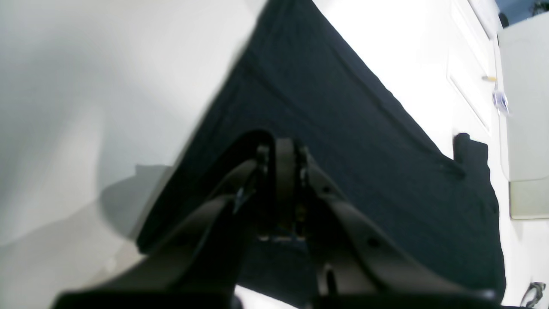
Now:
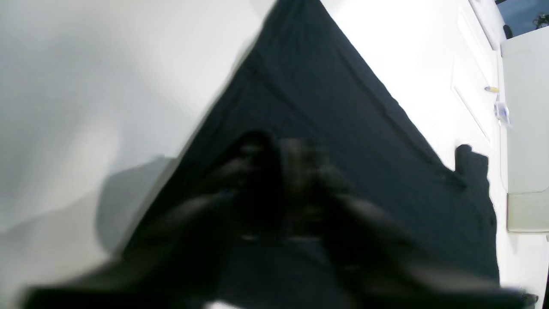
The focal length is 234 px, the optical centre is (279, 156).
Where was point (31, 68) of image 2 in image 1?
[46, 66]
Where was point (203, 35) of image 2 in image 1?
[200, 32]
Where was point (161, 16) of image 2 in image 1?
[161, 16]
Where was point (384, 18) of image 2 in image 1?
[374, 11]
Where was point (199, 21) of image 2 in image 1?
[196, 20]
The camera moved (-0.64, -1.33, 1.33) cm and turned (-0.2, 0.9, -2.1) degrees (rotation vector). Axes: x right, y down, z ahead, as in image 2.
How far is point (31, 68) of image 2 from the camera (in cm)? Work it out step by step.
Same point in image 1: (46, 66)
Lens distortion: too large to triangulate
Estimated depth ≈ 13.0 cm
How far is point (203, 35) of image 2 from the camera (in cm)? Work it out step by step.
Same point in image 1: (200, 32)
Lens distortion: small
Corrected for the turn = (200, 32) rotated by (0.2, -0.9, 2.1) degrees = (200, 27)
Parallax in y = 27 - 35 = -8 px, too small to triangulate
Estimated depth ≈ 18.6 cm
